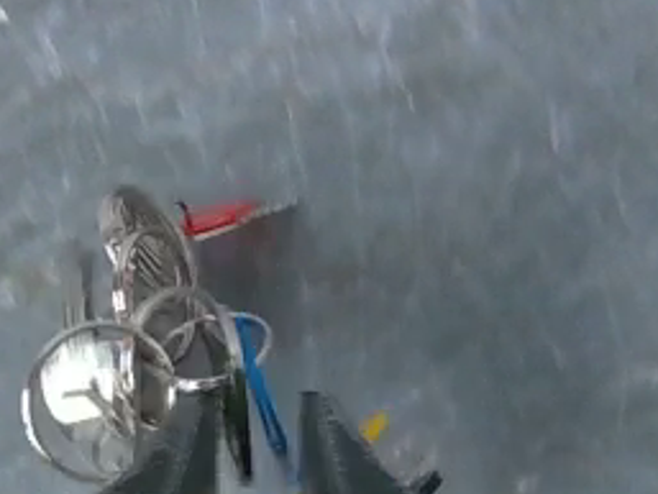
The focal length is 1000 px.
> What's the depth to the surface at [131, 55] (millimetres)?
334 mm
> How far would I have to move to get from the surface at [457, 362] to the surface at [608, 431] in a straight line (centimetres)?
4.3 cm
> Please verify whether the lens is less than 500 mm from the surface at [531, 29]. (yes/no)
yes
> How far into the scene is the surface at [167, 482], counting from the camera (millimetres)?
103 mm
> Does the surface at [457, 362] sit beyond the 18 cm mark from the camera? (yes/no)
yes
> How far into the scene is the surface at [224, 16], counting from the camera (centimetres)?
32.9 cm
